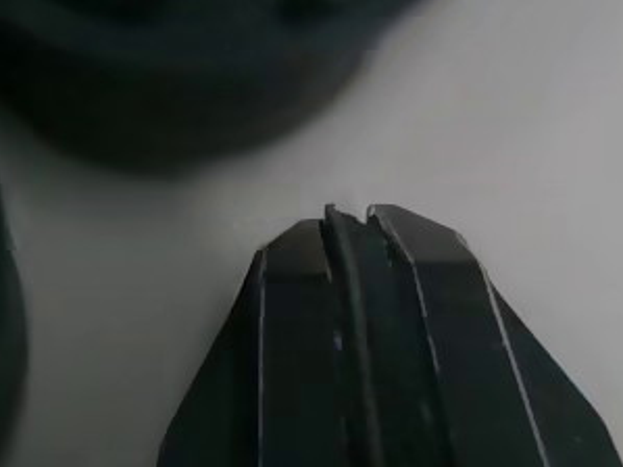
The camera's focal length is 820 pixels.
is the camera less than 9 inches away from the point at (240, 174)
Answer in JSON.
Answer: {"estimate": true}
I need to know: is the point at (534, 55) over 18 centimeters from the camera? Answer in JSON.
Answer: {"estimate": false}
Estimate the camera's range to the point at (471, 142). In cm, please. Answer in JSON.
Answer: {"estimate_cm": 10.7}
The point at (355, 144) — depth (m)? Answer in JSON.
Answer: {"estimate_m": 0.105}
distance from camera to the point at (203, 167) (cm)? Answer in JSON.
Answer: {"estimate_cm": 10.0}
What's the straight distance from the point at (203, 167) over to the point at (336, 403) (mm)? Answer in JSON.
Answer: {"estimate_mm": 45}
